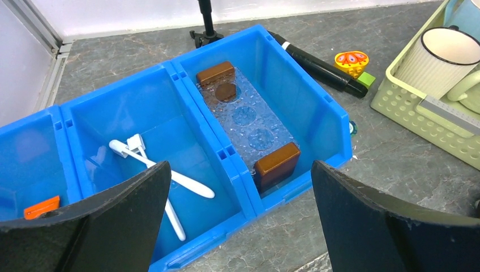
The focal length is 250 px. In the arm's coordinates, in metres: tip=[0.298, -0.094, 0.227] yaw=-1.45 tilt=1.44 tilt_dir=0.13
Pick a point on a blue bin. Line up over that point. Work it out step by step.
Blue bin: at (37, 169)
Going straight down, the gripper lands at: (245, 226)
Gap right in the image ≈ -0.303 m
Gap up in the image ≈ 0.084 m
Image right, in the arm's axes = (cos(yaw), sin(yaw)) = (cos(-1.45), sin(-1.45)) = (0.121, -0.993)
Image up, in the arm's axes = (-sin(yaw), cos(yaw)) = (0.993, 0.121)
Move = gap right × image right + gap up × image up = -0.303 × (0.121, -0.993) + 0.084 × (0.993, 0.121) = (0.047, 0.311) m
Goal = tip + move = (0.298, -0.094) + (0.047, 0.311) = (0.345, 0.217) m
Length of the move = √(0.047² + 0.311²) = 0.315 m
Already lined up (within 0.02 m)? 0.315 ≥ 0.02, so no
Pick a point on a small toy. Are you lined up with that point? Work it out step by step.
Small toy: at (352, 60)
Going straight down, the gripper lands at: (245, 226)
Gap right in the image ≈ 0.198 m
Gap up in the image ≈ 0.291 m
Image right, in the arm's axes = (cos(yaw), sin(yaw)) = (cos(-1.45), sin(-1.45)) = (0.121, -0.993)
Image up, in the arm's axes = (-sin(yaw), cos(yaw)) = (0.993, 0.121)
Move = gap right × image right + gap up × image up = 0.198 × (0.121, -0.993) + 0.291 × (0.993, 0.121) = (0.313, -0.161) m
Goal = tip + move = (0.298, -0.094) + (0.313, -0.161) = (0.611, -0.255) m
Length of the move = √(0.313² + (-0.161)²) = 0.352 m
Lined up (within 0.02 m)? 0.352 ≥ 0.02, so no
